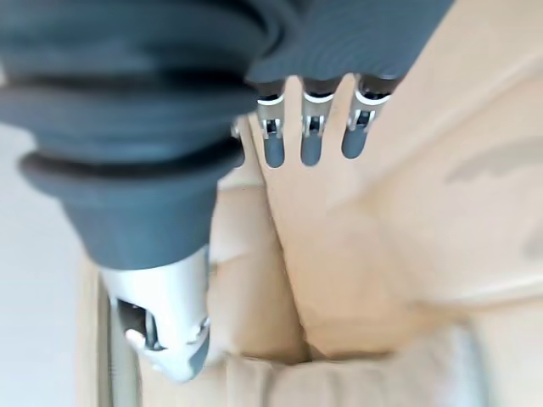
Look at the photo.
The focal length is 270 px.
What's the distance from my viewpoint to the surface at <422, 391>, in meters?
Close to 0.278m.
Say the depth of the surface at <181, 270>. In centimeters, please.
The surface at <181, 270> sits about 9.2cm away.
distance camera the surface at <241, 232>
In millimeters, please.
I'd say 616mm.
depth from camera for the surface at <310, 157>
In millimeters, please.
Somewhere near 190mm.
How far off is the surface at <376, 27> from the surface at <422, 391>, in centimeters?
Looks like 34.3cm.
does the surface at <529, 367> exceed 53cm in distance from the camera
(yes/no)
No
